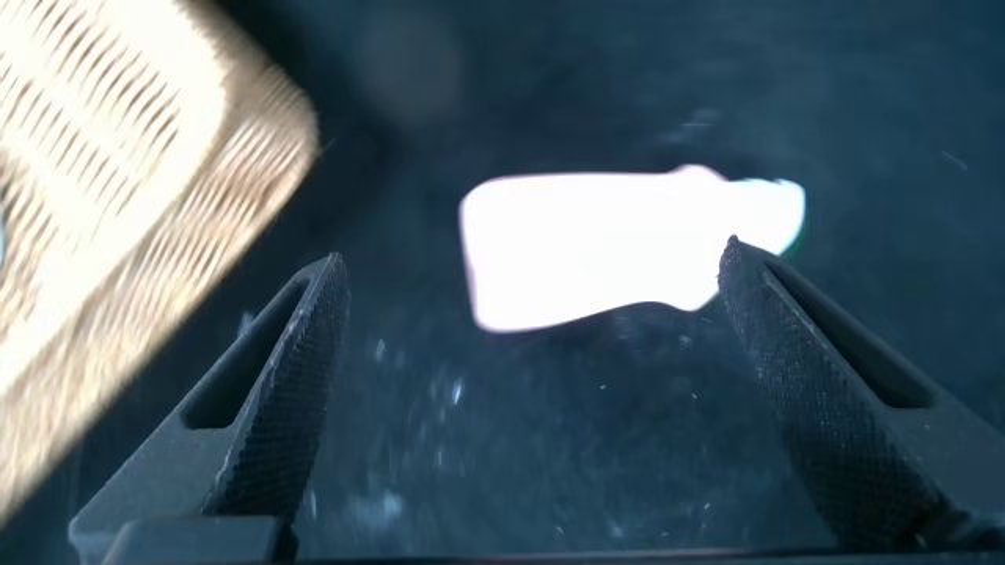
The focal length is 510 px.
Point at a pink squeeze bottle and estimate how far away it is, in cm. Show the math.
Position in the image: (613, 251)
Endpoints: (464, 259), (802, 225)
Span in pixels = √((802 - 464)² + (259 - 225)²) = 340 px
Actual span ≈ 12.3 cm
Distance from the camera = focal length · actual span / span in pixels = 510 · 12.3 / 340 = 18.4 cm
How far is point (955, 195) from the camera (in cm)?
19.6
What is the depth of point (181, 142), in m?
0.14
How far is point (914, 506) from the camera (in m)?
0.07
